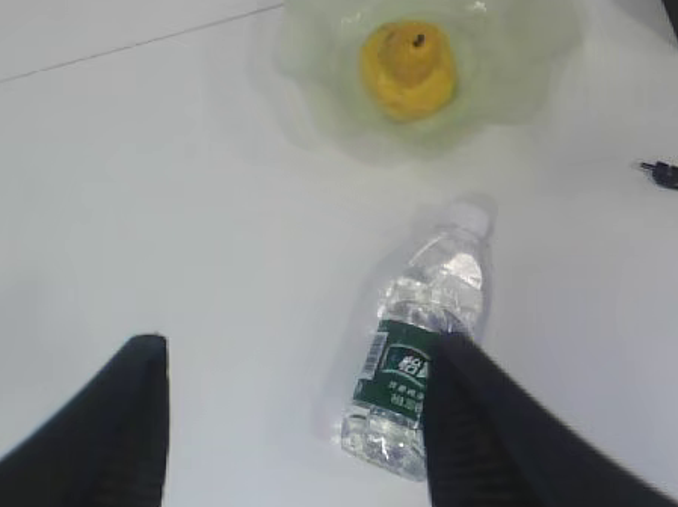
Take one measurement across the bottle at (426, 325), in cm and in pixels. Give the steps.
Physical size ≈ 17.8 cm
Endpoints: (374, 462), (473, 204)
Size in the image = √((473 - 374)² + (462 - 204)²) = 276 px
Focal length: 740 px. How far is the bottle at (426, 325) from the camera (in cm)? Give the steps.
Distance from the camera = focal length × physical size / size in the image = 740 × 17.8 / 276 = 47.7 cm
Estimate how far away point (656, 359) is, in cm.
48.2
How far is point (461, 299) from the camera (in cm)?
47.8
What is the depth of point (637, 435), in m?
0.467
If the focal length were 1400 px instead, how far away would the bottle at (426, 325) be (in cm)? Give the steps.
Distance from the camera = focal length × physical size / size in the image = 1400 × 17.8 / 276 = 90.3 cm
